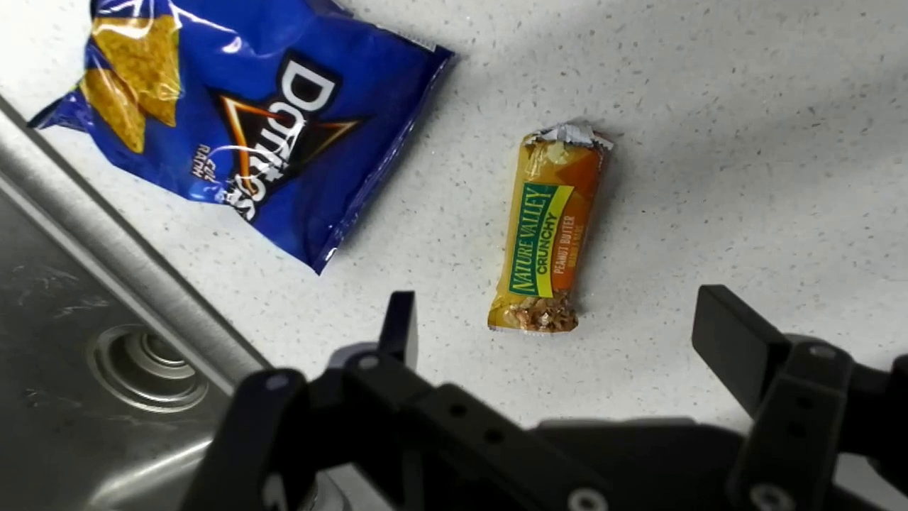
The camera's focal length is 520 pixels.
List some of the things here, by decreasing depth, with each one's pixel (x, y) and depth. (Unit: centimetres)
- stainless steel sink: [117, 377]; 54.4 cm
- granola bar: [560, 167]; 25.2 cm
- blue chip bag: [289, 115]; 22.6 cm

